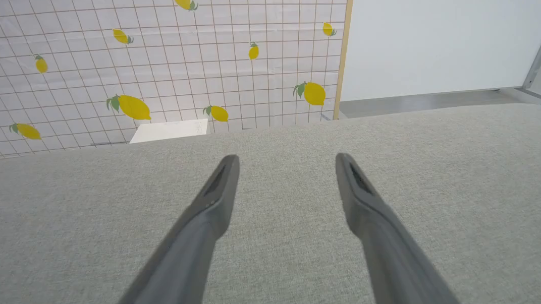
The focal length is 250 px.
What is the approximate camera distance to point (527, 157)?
0.890ft

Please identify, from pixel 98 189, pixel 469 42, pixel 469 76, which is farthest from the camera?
pixel 469 76

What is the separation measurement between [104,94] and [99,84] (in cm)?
3.0

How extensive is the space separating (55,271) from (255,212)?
0.492 feet

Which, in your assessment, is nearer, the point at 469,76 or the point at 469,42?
the point at 469,42

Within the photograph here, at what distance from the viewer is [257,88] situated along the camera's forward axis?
811 mm

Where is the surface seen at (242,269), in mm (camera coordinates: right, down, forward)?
(-19, 82, 172)

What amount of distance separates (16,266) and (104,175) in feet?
0.357

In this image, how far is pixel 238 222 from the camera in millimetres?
205

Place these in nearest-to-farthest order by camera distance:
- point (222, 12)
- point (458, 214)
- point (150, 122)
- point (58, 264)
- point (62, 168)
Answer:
1. point (58, 264)
2. point (458, 214)
3. point (62, 168)
4. point (222, 12)
5. point (150, 122)

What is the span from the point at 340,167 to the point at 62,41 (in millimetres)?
856

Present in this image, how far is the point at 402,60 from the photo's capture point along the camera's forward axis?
102.5 cm

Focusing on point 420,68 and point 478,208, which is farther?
point 420,68

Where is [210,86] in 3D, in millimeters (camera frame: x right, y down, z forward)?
(-190, -209, 783)

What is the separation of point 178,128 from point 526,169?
805 millimetres

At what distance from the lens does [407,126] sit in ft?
1.136

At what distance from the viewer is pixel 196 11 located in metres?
0.657

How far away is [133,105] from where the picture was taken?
2.553 ft

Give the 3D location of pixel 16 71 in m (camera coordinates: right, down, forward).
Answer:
(-0.709, -0.225, 0.665)

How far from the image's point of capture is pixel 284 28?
0.717m

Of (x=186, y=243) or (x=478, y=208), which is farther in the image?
(x=478, y=208)

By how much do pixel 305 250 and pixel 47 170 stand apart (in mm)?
306

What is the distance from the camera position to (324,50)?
2.543 ft
